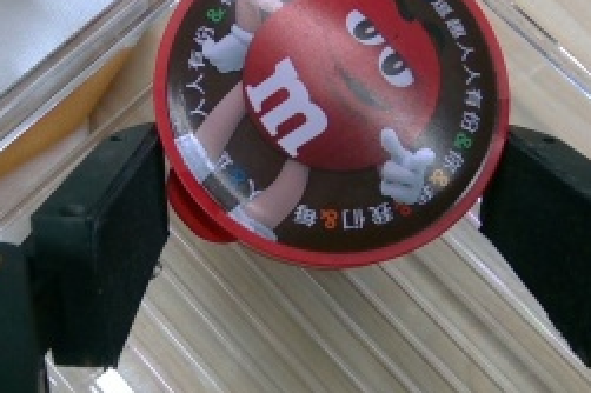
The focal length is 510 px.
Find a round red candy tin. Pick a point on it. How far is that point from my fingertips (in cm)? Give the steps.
Where the fingertips would meet: pixel (322, 154), depth ≈ 11.2 cm
Round red candy tin: pixel (333, 83), depth ≈ 7.6 cm
Ahead = object depth - fingertip depth = 7.6 - 11.2 = -3.6 cm
Right of the fingertips ≈ -0.1 cm
Down from the fingertips ≈ -1.3 cm
Total distance = √(ahead² + right² + down²) = √((-3.6)² + (-0.1)² + (-1.3)²) = 3.8 cm
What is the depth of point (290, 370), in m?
0.152
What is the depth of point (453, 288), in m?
0.159
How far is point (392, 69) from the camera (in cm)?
7.7
